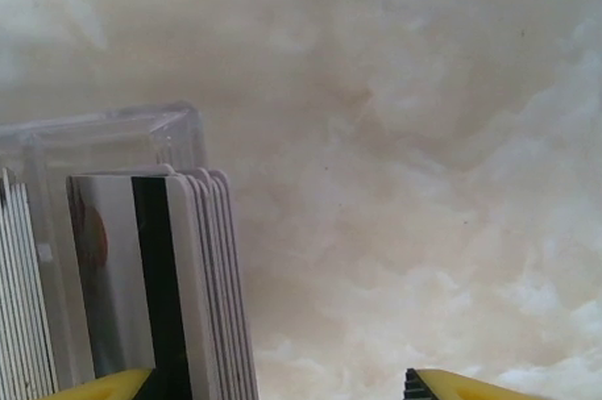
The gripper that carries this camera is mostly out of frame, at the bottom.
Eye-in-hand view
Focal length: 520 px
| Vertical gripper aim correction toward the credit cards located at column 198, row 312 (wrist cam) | up |
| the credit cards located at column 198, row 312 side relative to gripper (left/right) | left |
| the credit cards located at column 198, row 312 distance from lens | 0.084 m |
